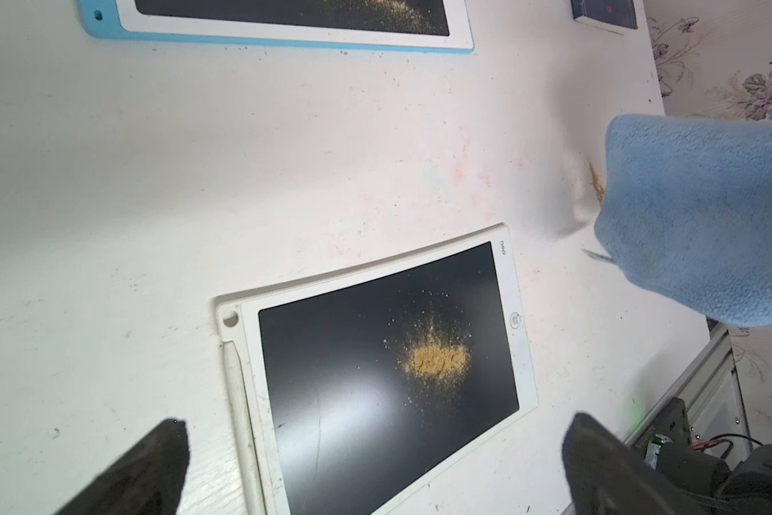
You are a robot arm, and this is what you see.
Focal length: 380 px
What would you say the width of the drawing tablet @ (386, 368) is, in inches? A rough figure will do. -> 6 in
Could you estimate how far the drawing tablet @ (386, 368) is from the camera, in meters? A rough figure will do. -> 0.27 m
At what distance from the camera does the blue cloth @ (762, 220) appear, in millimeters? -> 263 mm
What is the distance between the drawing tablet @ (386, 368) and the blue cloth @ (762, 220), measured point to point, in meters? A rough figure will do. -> 0.28 m
